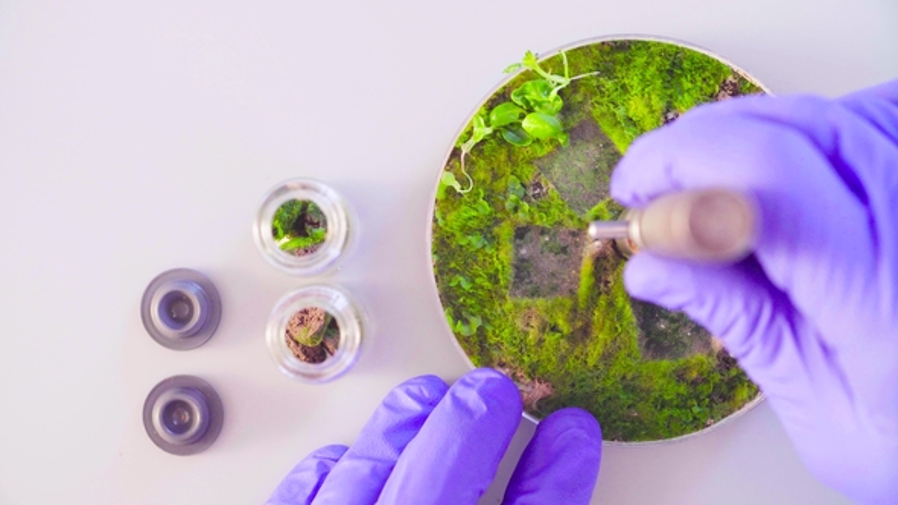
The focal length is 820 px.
The depth at the large petri dish at (551, 256) is 20.1 cm.
The green plant sprout at (521, 114) sits 19.8 cm from the camera.
A grasp on the green plant sprout at (521, 114) requires a jaw opening of about 2.2 cm.
